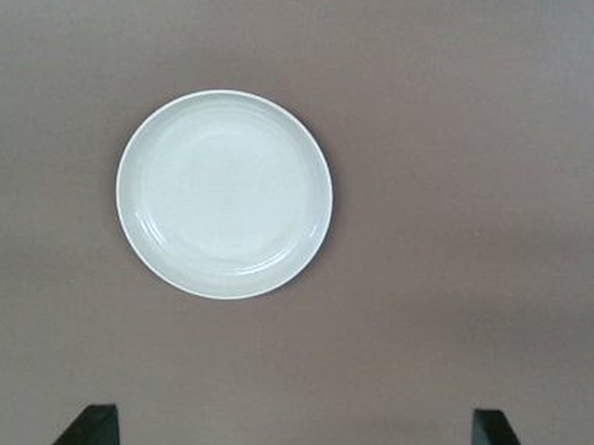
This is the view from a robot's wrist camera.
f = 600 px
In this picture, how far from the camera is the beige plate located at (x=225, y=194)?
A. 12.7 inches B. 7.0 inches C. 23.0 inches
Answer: C
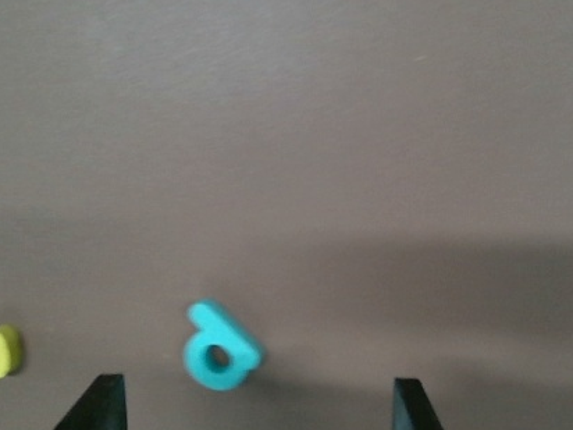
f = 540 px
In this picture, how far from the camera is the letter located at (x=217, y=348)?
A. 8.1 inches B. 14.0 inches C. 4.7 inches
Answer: A
